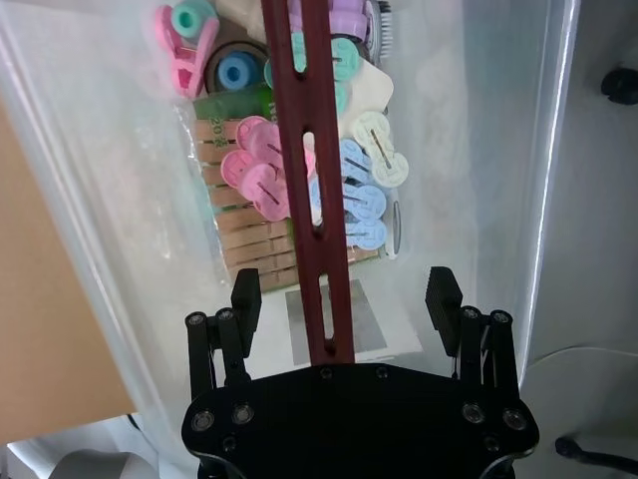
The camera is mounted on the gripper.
(1) Which one is closer to the lens, point 123,107 or point 84,388, in this image?
Solution: Point 123,107
(2) Which one is more in the foreground, point 128,102 or point 135,438?
Solution: Point 128,102
(3) What is the depth value of point 217,65?
Solution: 25.0 centimeters
(4) what depth is point 554,263 at
Solution: 100.0 centimeters
(5) How far is point 595,446 from where the picture was taken?
Solution: 139.6 centimeters
(6) How far do you reckon point 128,102 is from point 554,263?
Solution: 105.4 centimeters
